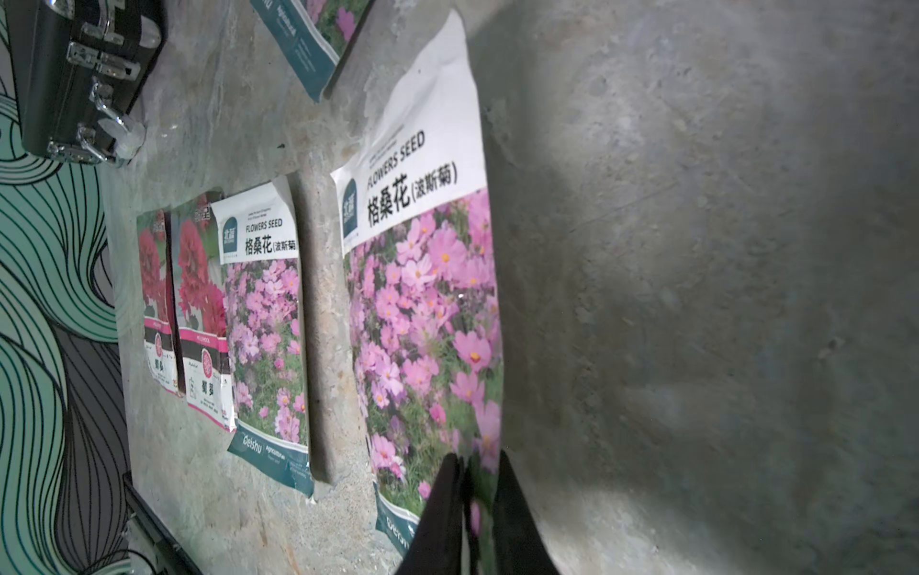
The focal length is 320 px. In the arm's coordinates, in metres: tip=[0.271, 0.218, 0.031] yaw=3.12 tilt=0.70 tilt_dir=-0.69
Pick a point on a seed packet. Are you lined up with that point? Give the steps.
Seed packet: at (260, 248)
Where the gripper would land if lowered straight down: (510, 430)
Offset right in the picture ≈ -0.168 m
Offset up in the picture ≈ 0.064 m
Picture right, in the arm's axes = (cos(yaw), sin(yaw)) = (cos(3.12), sin(3.12)) = (-1.000, 0.022)
Picture up, in the arm's axes = (-sin(yaw), cos(yaw)) = (-0.022, -1.000)
Move = offset right × picture right + offset up × picture up = -0.168 × (-1.000, 0.022) + 0.064 × (-0.022, -1.000) = (0.167, -0.068) m
Target = tip + move = (0.271, 0.218) + (0.167, -0.068) = (0.438, 0.150) m
Distance to move = √(0.167² + (-0.068)²) = 0.180 m
Lined up (within 0.02 m)? 0.180 ≥ 0.02, so no
